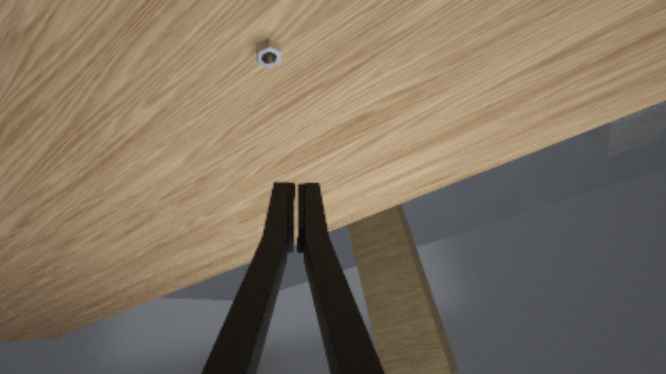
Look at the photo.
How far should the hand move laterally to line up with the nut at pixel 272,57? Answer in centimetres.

1.4 centimetres left

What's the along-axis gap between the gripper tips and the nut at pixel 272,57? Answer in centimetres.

~9.4 centimetres

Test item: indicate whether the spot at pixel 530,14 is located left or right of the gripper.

right

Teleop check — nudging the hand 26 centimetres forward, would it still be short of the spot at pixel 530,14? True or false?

false

